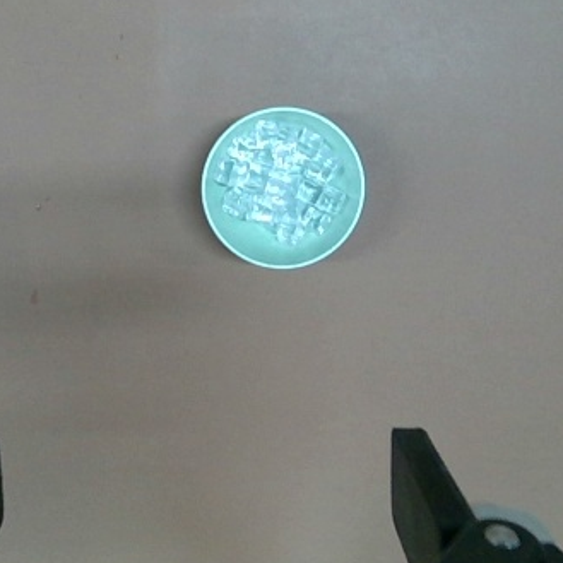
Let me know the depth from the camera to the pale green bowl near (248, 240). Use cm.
Somewhere near 57.1 centimeters.
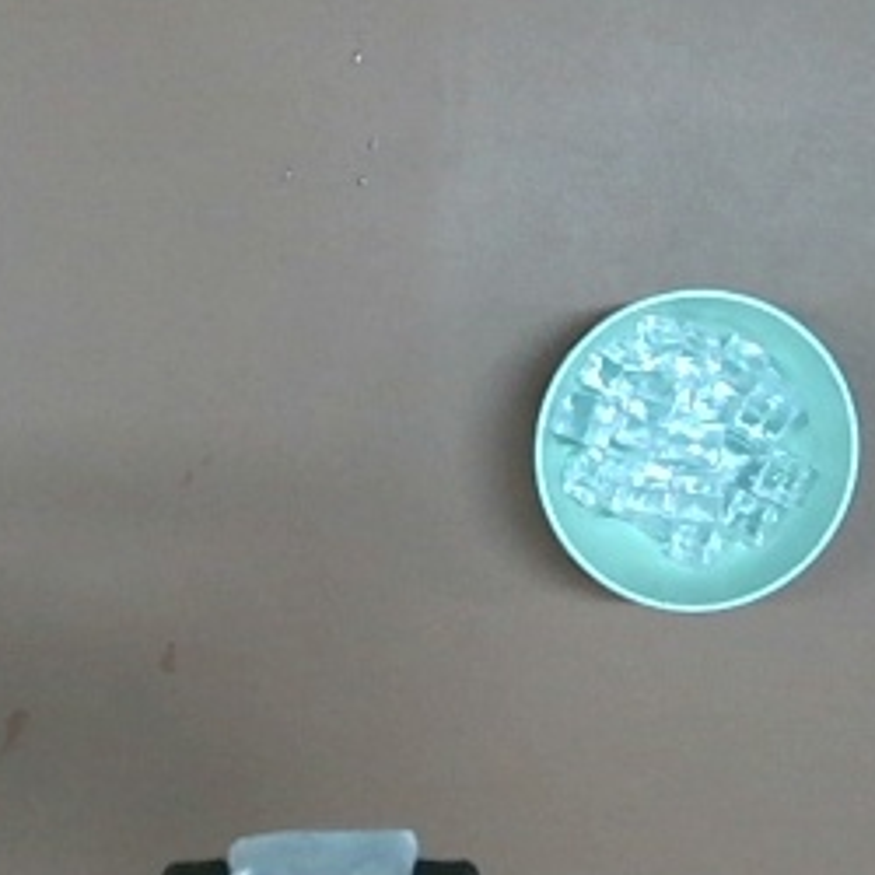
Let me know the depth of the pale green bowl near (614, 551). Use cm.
Somewhere near 58.3 centimeters.
